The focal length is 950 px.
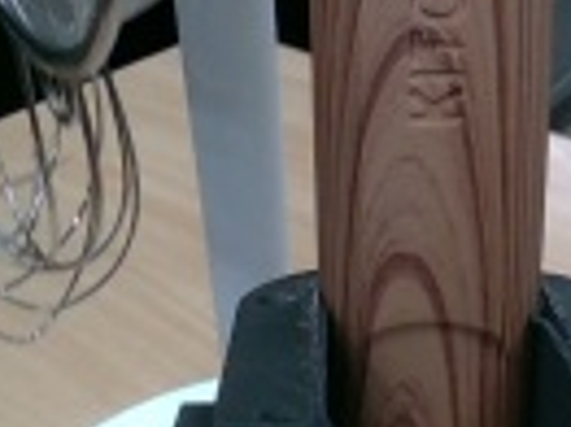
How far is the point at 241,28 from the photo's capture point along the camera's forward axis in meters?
0.19

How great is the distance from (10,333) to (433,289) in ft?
1.19

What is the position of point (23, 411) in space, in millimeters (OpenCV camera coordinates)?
(-105, 81, 387)

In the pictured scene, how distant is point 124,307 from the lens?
0.44 meters

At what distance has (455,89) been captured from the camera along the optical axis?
91mm

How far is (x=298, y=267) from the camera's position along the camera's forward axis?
461 mm

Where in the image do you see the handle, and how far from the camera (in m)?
[429, 111], 0.091 m

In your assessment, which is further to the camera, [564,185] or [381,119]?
[564,185]

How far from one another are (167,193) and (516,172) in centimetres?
44.3

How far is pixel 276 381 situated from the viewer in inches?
3.20

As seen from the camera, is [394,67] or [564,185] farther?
[564,185]

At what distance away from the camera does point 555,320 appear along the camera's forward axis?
9.3cm

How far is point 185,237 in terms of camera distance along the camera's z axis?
49.0cm

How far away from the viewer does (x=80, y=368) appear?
0.41 m

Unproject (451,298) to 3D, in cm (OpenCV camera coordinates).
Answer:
(1.6, 0.8, 9.3)

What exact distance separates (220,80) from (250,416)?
124mm

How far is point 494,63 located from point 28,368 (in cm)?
35.3

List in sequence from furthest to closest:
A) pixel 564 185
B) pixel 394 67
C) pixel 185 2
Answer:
pixel 564 185 → pixel 185 2 → pixel 394 67
